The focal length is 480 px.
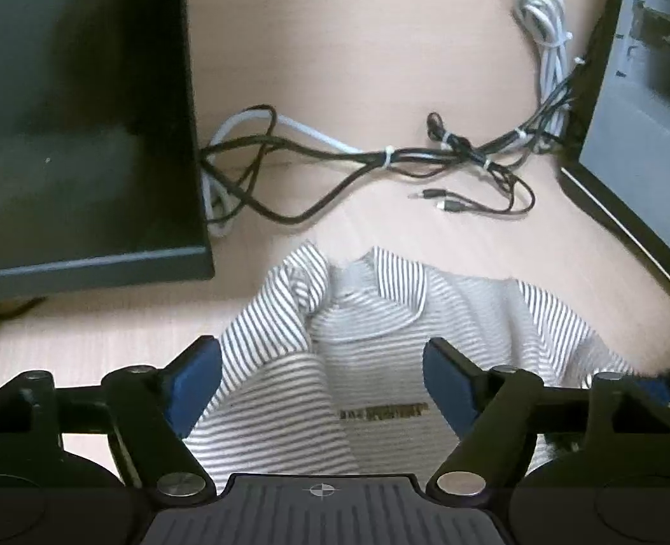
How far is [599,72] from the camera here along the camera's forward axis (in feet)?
1.174

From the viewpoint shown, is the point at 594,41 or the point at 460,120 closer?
the point at 594,41

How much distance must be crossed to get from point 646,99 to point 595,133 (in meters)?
0.066

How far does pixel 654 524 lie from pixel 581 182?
0.433 meters

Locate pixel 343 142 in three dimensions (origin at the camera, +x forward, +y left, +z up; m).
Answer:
(0.435, -0.008, 0.121)

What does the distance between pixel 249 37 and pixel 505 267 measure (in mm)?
274

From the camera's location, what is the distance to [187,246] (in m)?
0.203

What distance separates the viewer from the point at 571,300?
0.332 metres

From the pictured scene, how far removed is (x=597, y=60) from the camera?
13.97 inches

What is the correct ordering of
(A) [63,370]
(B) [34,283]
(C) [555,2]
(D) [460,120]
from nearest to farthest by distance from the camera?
1. (B) [34,283]
2. (A) [63,370]
3. (C) [555,2]
4. (D) [460,120]

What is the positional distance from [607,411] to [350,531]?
0.056m

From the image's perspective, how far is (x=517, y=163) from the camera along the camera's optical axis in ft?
1.475

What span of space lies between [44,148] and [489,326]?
25.2cm

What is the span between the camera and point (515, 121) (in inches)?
18.36

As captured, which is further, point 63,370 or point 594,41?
point 594,41

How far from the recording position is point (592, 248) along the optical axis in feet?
1.244

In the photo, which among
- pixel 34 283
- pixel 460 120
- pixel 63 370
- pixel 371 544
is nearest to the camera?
pixel 371 544

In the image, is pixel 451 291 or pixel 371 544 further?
pixel 451 291

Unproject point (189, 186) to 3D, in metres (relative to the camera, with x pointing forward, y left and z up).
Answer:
(0.187, 0.060, 0.035)

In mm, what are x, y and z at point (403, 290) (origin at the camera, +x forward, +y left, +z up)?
(297, -43, -12)

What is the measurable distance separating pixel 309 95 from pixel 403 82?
3.50 inches

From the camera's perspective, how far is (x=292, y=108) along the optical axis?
397 millimetres

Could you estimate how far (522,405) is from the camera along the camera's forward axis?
0.087m
